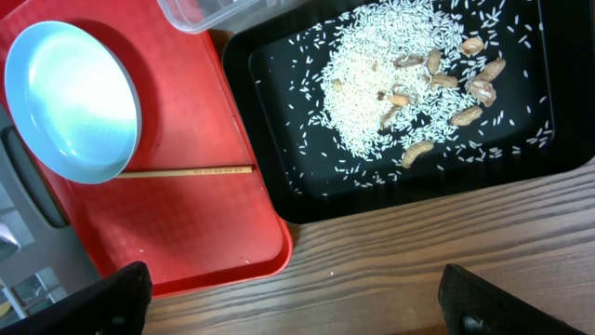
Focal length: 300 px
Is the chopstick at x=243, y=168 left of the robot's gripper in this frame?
Yes
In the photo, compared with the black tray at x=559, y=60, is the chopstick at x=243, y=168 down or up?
Down
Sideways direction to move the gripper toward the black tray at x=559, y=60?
Right
